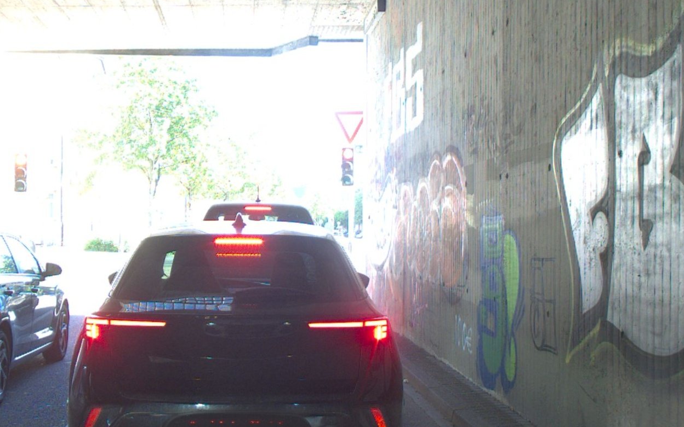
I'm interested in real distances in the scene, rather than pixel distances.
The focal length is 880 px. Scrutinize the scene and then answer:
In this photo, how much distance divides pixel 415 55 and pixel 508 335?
16.2ft

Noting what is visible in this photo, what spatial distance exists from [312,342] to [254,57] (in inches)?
548

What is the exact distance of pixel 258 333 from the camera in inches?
167

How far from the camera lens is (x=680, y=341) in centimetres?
464

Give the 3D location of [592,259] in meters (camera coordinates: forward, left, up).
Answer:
(5.81, -1.60, -0.29)

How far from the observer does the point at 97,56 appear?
17226mm

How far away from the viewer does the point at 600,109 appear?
5661 millimetres

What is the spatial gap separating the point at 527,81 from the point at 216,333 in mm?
3850

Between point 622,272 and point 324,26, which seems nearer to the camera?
point 622,272

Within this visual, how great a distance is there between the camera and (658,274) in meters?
4.88

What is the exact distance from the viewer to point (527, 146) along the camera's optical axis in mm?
7078

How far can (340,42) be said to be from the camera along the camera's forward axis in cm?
1691

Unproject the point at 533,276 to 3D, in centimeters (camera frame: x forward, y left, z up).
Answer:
(693, -147, -47)

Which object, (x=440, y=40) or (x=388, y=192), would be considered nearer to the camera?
(x=440, y=40)

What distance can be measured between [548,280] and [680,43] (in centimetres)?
233

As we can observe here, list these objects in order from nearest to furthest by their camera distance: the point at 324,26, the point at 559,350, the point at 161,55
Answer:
the point at 559,350, the point at 324,26, the point at 161,55

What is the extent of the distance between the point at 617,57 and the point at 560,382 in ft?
7.34

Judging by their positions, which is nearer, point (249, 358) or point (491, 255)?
point (249, 358)

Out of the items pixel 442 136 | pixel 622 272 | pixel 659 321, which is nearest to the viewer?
pixel 659 321

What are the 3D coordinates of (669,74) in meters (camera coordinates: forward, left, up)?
(4.79, -1.71, 0.69)

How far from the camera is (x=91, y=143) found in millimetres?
54439

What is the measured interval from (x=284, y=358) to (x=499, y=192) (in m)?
3.88

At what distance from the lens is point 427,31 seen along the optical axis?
10801mm
